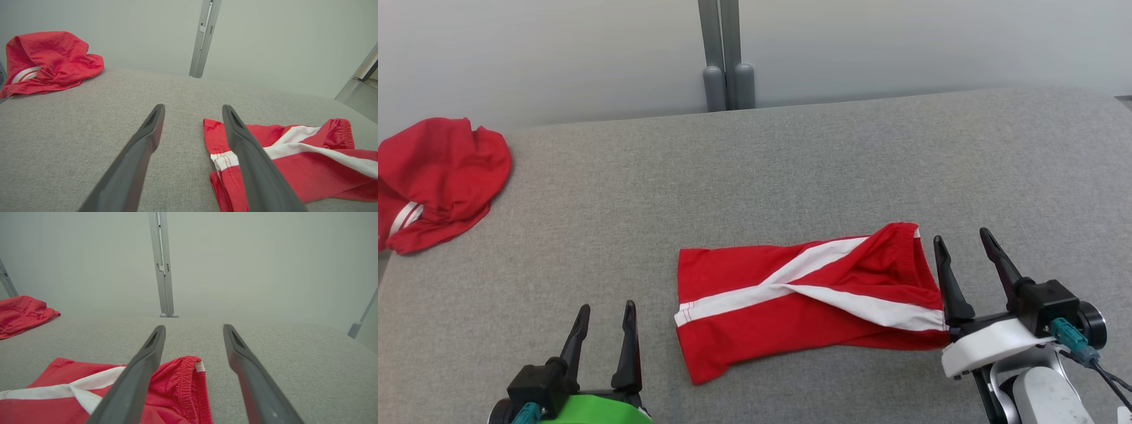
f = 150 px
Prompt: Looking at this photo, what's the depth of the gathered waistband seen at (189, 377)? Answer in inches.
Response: around 7.7 inches

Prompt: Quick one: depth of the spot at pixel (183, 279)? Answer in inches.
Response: around 28.0 inches

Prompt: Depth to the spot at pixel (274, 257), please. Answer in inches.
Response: around 24.2 inches

